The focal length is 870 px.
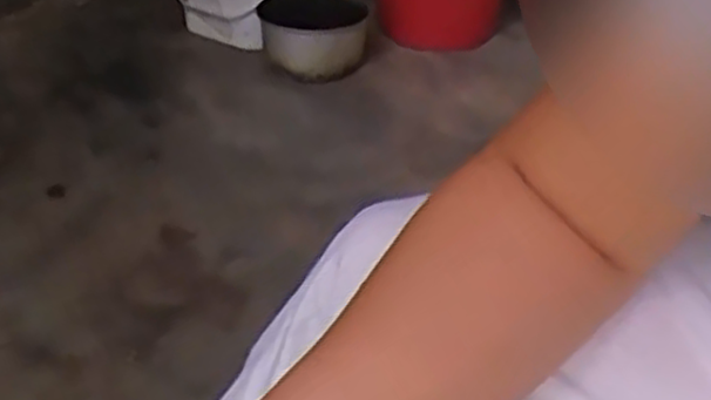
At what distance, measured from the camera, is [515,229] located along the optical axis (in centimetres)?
38.5

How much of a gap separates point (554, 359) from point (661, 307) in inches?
2.99

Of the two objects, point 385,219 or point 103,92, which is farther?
point 103,92

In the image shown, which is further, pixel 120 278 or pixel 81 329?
pixel 120 278

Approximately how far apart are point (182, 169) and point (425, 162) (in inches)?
15.50

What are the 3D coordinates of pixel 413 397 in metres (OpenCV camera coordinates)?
(0.023, 0.076, 0.344)

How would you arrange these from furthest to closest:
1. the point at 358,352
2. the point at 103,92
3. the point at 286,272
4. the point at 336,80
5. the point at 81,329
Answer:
1. the point at 336,80
2. the point at 103,92
3. the point at 286,272
4. the point at 81,329
5. the point at 358,352

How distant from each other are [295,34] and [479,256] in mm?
1214

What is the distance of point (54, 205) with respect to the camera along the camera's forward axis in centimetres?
120.5

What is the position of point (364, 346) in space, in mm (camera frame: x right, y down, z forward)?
(3, 59, 354)

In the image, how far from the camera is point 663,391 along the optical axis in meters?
0.419

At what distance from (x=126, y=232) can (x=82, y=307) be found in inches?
6.00

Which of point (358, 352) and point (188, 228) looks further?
point (188, 228)

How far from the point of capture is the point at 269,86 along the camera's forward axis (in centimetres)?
148.9

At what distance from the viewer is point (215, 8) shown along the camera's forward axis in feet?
5.276

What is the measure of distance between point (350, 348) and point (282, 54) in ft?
4.054

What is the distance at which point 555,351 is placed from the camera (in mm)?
386

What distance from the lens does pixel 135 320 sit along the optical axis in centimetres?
102.9

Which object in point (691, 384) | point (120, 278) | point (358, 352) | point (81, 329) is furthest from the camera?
point (120, 278)

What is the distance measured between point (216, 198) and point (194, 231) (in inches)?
3.30

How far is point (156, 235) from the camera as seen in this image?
116.7 cm

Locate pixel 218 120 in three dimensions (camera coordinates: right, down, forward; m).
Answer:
(-0.217, -0.127, 1.373)

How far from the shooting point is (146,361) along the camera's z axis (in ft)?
3.242
